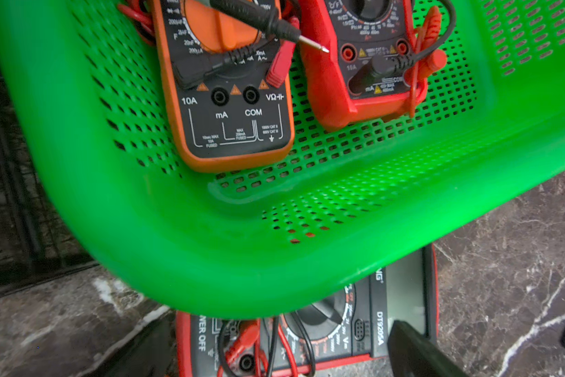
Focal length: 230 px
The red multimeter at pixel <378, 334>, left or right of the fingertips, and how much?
Looks like 2.7 inches to the right.
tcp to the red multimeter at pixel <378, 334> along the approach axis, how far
Close to 1.6 inches.
